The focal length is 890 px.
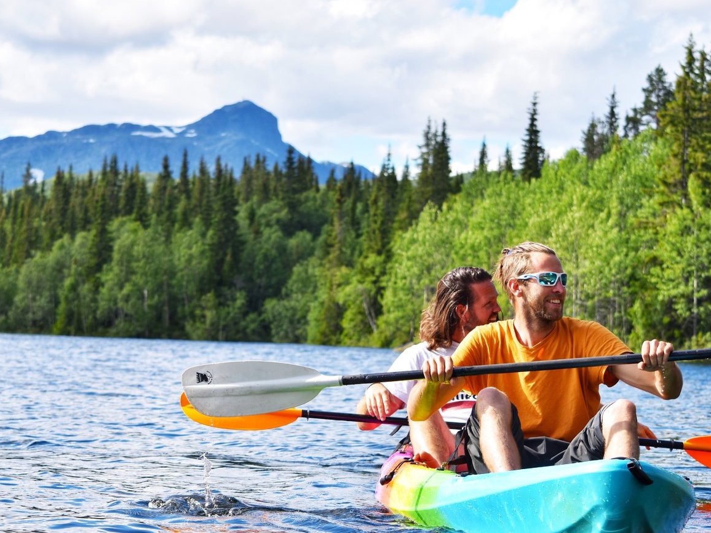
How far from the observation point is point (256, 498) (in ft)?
23.9

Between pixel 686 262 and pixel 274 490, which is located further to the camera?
pixel 686 262

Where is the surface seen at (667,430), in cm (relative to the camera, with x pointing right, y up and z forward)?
(450, -237, 1288)

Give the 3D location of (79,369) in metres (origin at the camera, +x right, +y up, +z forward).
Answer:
(-7.82, -2.92, 25.21)

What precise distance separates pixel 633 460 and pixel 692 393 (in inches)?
738

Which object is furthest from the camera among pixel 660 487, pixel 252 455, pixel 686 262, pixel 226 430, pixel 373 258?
pixel 373 258

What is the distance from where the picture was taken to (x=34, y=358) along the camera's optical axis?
31383mm

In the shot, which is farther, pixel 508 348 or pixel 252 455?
pixel 252 455

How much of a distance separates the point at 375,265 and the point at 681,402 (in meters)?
50.3

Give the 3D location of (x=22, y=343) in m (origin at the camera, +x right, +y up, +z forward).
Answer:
(-18.34, -4.23, 49.08)

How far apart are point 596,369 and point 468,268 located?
1712mm

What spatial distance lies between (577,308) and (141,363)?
23.3 m

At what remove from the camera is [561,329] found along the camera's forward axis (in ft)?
17.8

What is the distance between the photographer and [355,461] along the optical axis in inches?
388

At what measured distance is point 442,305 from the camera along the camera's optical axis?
667 cm

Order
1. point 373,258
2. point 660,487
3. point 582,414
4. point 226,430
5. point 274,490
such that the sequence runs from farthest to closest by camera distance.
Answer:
point 373,258 → point 226,430 → point 274,490 → point 582,414 → point 660,487

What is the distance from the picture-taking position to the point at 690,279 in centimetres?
4314

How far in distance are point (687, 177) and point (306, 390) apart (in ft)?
148

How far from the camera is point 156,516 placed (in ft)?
21.0

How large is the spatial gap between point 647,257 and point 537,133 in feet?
91.4

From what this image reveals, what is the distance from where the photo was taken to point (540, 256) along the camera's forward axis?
5.29 meters

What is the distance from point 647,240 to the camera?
1809 inches

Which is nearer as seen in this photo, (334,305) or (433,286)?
(433,286)
